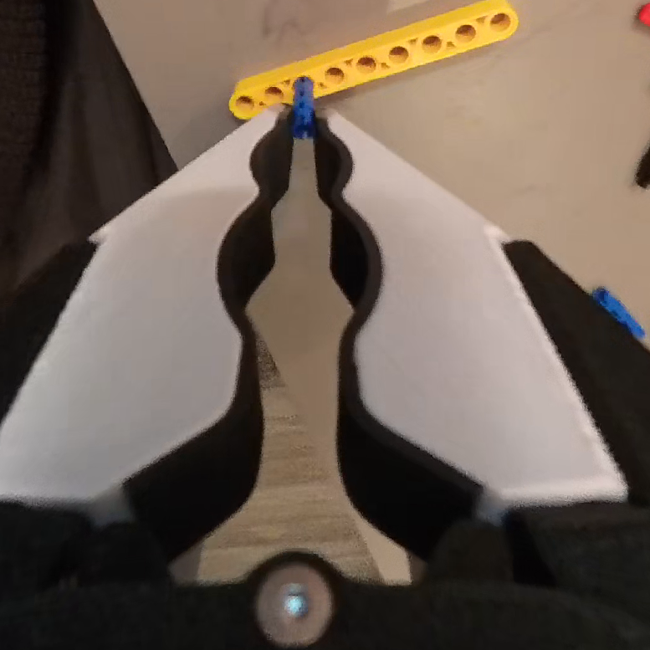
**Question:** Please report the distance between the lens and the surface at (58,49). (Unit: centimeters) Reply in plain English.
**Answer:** The distance between the lens and the surface at (58,49) is 23.3 cm.

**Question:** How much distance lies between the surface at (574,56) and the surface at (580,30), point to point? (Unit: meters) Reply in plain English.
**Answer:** The surface at (574,56) and the surface at (580,30) sit about 0.007 m from each other.

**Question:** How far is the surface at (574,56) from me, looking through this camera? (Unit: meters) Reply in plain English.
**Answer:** The distance from the camera to the surface at (574,56) is 0.155 m.

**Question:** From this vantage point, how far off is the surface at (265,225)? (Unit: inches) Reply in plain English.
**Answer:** From where the picture was taken, the surface at (265,225) is about 4.0 in away.

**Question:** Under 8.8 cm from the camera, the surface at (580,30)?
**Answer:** Nope

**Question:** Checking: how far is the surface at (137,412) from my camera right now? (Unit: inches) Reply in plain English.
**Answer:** The z-distance from the camera to the surface at (137,412) is 3.0 in.

